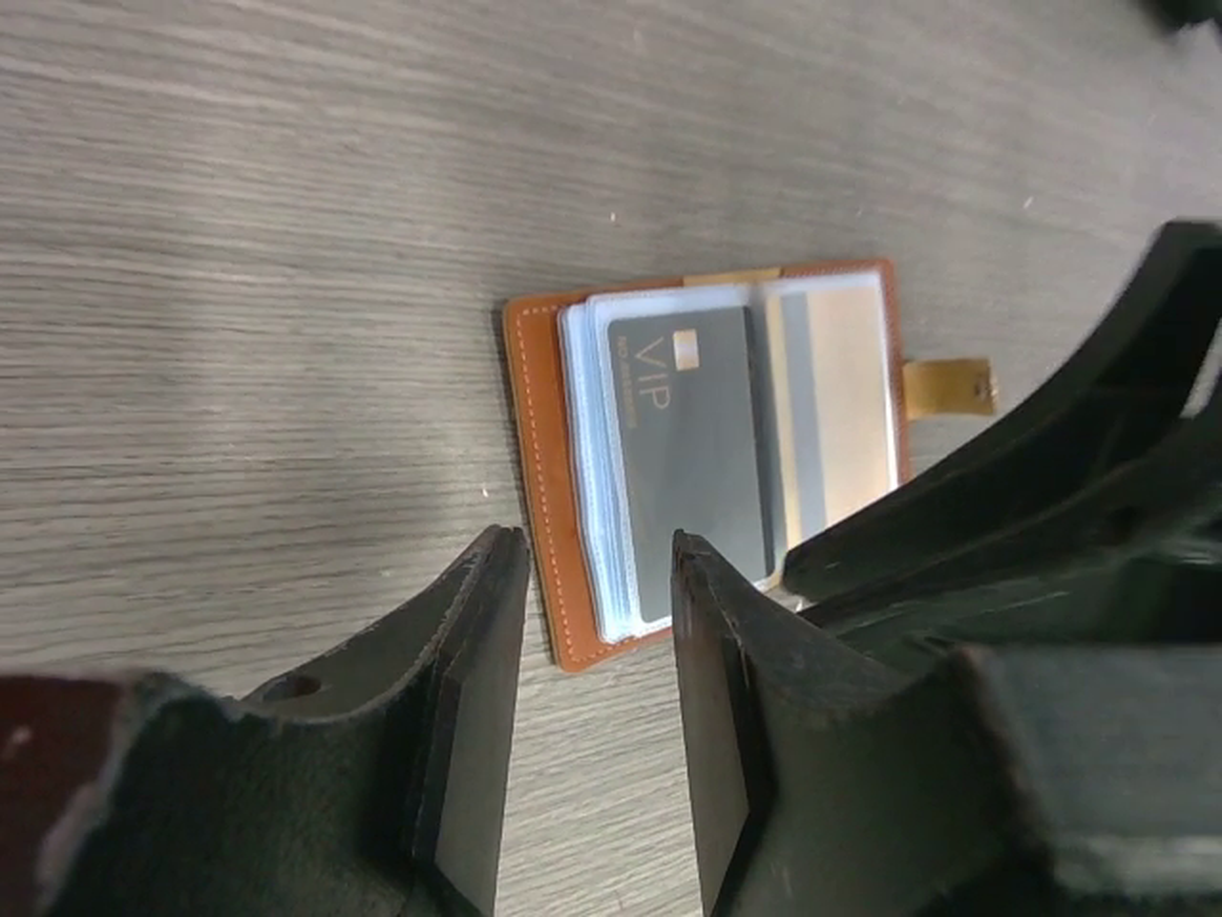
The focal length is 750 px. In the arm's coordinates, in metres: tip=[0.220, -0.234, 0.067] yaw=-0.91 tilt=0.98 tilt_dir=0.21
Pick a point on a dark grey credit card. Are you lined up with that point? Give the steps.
Dark grey credit card: pixel (684, 402)
Where the gripper would land if lowered straight down: (482, 527)
Offset right in the picture ≈ 0.056 m
Offset up in the picture ≈ 0.034 m
Picture right, in the arm's axes = (cos(yaw), sin(yaw)) = (cos(-0.91), sin(-0.91)) = (0.614, -0.790)
Picture up, in the arm's axes = (-sin(yaw), cos(yaw)) = (0.790, 0.614)
Move = offset right * picture right + offset up * picture up = 0.056 * (0.614, -0.790) + 0.034 * (0.790, 0.614) = (0.061, -0.023) m
New position = tip + move = (0.220, -0.234) + (0.061, -0.023) = (0.281, -0.257) m
Distance to move = sqrt(0.061^2 + (-0.023)^2) = 0.065 m
Lined up (within 0.02 m)? 0.065 >= 0.02, so no
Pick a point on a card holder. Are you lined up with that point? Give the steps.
Card holder: pixel (531, 316)
Where the gripper would land if lowered straight down: (482, 527)
Offset right in the picture ≈ 0.010 m
Offset up in the picture ≈ 0.055 m
Picture right, in the arm's axes = (cos(yaw), sin(yaw)) = (cos(-0.91), sin(-0.91)) = (0.614, -0.790)
Picture up, in the arm's axes = (-sin(yaw), cos(yaw)) = (0.790, 0.614)
Move = offset right * picture right + offset up * picture up = 0.010 * (0.614, -0.790) + 0.055 * (0.790, 0.614) = (0.050, 0.026) m
New position = tip + move = (0.220, -0.234) + (0.050, 0.026) = (0.270, -0.208) m
Distance to move = sqrt(0.050^2 + 0.026^2) = 0.056 m
Lined up (within 0.02 m)? 0.056 >= 0.02, so no
